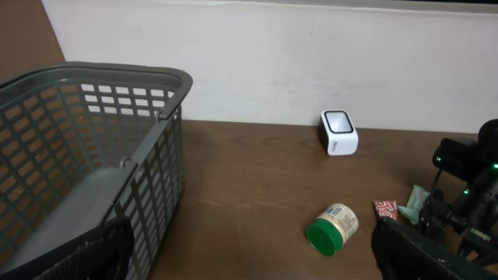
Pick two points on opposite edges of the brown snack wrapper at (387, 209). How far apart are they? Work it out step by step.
Real size ~ 4.8 cm
Edges: (375, 209), (396, 210)
Size in pixels = sqrt((396 - 375)**2 + (210 - 209)**2) = 21 px
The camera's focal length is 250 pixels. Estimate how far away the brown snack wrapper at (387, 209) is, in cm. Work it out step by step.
Depth = focal length * real size / size in pixels = 250 * 4.8 / 21 = 57.1 cm
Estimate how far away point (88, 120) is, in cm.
52.4
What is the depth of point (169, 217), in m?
0.479
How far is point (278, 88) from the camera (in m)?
0.768
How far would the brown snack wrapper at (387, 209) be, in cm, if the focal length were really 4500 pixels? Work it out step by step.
Depth = focal length * real size / size in pixels = 4500 * 4.8 / 21 = 1028.6 cm
